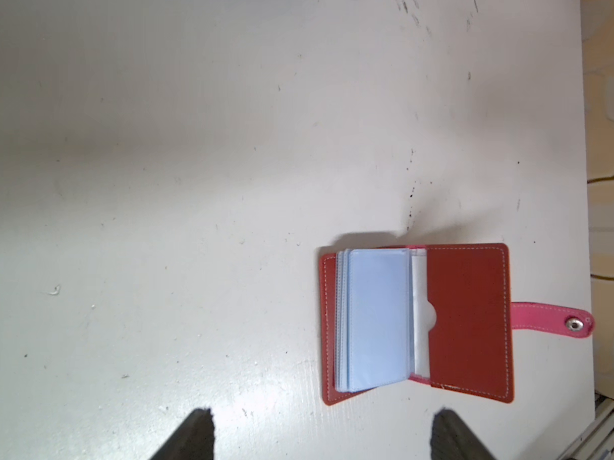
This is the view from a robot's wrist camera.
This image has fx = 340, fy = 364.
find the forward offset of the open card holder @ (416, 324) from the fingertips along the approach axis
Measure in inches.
5.8 inches
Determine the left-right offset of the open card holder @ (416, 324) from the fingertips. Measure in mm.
right: 72 millimetres
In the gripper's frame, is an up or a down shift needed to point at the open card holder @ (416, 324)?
down
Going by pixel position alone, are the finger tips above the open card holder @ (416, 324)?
no
